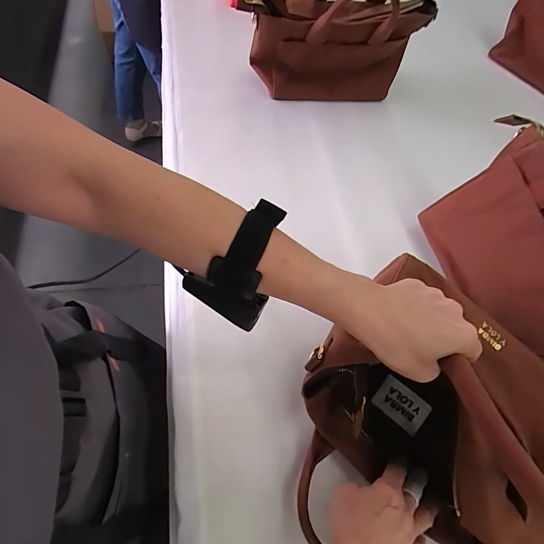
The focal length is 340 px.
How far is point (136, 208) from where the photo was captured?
21.0cm

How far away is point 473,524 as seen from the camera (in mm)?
310

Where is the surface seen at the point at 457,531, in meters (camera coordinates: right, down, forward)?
(0.180, 0.256, 0.353)

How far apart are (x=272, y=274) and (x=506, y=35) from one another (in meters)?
1.050

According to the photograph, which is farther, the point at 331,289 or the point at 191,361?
the point at 191,361

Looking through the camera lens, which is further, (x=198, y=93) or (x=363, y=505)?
(x=198, y=93)

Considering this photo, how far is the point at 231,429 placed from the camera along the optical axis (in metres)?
0.390

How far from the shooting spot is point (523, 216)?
1.435ft

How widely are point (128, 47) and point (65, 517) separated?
1.659m

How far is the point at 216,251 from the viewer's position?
224mm

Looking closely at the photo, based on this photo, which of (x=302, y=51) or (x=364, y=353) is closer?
(x=364, y=353)

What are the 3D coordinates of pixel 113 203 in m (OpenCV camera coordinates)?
(-0.100, -0.042, 0.207)

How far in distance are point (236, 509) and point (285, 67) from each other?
2.320ft

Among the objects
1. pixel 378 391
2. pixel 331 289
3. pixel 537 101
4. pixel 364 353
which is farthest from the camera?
pixel 537 101

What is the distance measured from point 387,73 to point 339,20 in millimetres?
149

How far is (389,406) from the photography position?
0.415 metres

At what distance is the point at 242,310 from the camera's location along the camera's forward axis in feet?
0.923

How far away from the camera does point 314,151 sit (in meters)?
0.732

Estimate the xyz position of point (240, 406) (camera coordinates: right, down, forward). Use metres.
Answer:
(-0.039, 0.158, 0.397)

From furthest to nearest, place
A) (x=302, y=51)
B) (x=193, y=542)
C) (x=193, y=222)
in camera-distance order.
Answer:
(x=302, y=51), (x=193, y=542), (x=193, y=222)

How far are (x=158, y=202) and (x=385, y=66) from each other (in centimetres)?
64.7

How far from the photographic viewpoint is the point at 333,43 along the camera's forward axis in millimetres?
615

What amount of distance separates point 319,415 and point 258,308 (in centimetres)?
16.1
